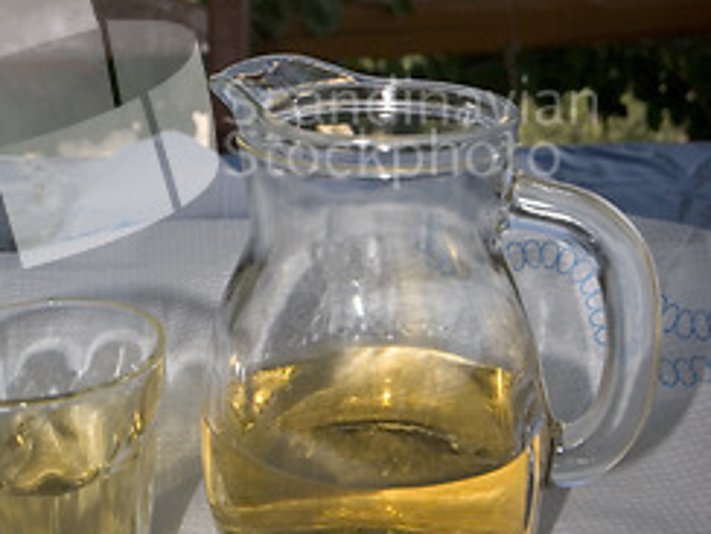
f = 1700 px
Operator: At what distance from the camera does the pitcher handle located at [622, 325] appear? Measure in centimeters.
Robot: 45.4 centimeters
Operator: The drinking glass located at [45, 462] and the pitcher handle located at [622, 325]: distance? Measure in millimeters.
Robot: 158 millimeters
